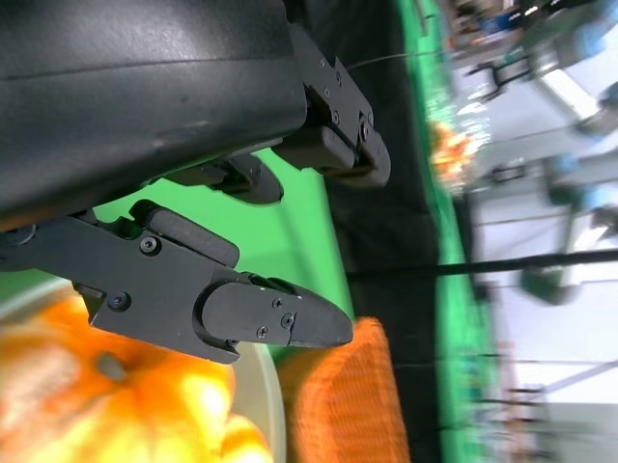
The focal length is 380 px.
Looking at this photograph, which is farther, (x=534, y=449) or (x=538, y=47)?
(x=534, y=449)

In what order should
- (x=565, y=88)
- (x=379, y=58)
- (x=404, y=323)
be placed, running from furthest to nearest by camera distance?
(x=565, y=88)
(x=404, y=323)
(x=379, y=58)

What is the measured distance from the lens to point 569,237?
4.315 ft

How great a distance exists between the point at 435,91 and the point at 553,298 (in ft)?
3.372

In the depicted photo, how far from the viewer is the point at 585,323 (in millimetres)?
1949

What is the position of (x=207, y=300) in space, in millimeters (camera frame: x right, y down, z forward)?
(-27, 17, 94)

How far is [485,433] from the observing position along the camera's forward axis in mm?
962

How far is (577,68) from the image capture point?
1.583 metres

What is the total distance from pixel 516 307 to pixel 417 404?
1.421 m

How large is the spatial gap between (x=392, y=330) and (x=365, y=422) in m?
0.505

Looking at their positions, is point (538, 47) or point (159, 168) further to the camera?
point (538, 47)

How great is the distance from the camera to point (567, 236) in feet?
4.330

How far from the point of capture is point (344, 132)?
11.8 cm

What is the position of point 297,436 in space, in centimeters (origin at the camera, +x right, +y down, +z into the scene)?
(-1.4, 15.5, 28.5)

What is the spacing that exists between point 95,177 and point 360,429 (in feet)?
1.577

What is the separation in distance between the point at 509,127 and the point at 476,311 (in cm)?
89.8

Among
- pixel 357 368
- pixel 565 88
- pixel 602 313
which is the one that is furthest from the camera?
pixel 602 313

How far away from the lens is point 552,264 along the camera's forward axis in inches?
29.90

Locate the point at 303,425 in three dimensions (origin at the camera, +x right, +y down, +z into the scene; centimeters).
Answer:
(-1.0, 14.8, 29.0)

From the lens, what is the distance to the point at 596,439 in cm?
135.6

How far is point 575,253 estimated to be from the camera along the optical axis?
749 mm

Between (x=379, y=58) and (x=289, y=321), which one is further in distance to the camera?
(x=379, y=58)

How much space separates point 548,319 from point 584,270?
31.6cm
